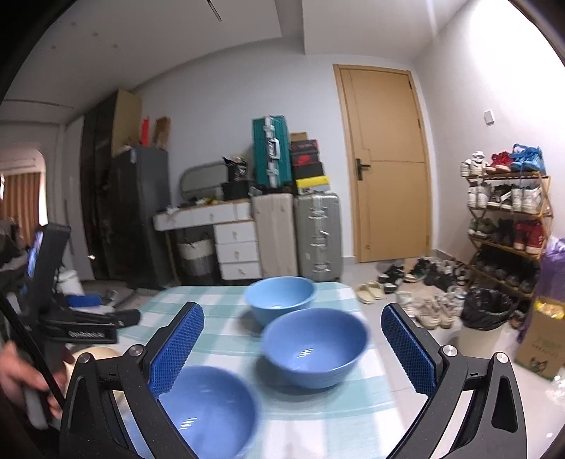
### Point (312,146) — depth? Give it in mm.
1671 millimeters

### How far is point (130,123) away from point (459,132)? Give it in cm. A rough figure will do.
349 centimeters

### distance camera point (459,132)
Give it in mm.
1301 millimeters

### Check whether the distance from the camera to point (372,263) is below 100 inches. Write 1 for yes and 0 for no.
1

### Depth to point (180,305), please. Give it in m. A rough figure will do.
0.61 meters

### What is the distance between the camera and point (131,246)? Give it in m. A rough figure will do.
1.73 meters

